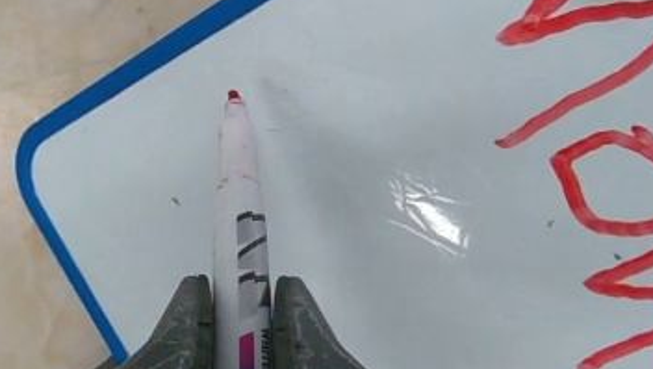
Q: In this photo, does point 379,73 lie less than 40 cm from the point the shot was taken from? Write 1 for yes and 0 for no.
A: 1
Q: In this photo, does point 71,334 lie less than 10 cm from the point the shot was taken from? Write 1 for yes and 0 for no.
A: 0
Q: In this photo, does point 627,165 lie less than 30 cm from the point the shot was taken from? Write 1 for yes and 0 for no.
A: 1
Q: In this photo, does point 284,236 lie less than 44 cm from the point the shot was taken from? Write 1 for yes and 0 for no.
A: 1
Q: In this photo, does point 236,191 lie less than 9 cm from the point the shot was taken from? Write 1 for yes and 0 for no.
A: 0
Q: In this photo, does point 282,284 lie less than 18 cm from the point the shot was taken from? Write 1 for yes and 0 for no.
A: 1
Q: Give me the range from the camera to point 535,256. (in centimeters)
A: 18.1
